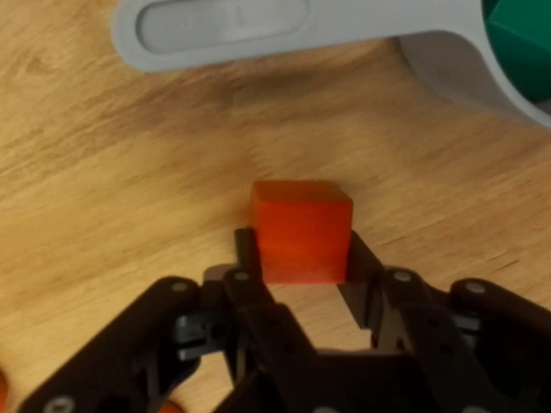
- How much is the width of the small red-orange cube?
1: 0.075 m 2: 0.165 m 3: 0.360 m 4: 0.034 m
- 4: 0.034 m
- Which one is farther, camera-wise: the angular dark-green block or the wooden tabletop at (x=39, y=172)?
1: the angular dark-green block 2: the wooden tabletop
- 2: the wooden tabletop
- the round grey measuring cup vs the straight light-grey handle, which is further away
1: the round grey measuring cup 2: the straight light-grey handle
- 1: the round grey measuring cup
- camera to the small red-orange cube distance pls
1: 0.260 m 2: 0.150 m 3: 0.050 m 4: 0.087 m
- 2: 0.150 m
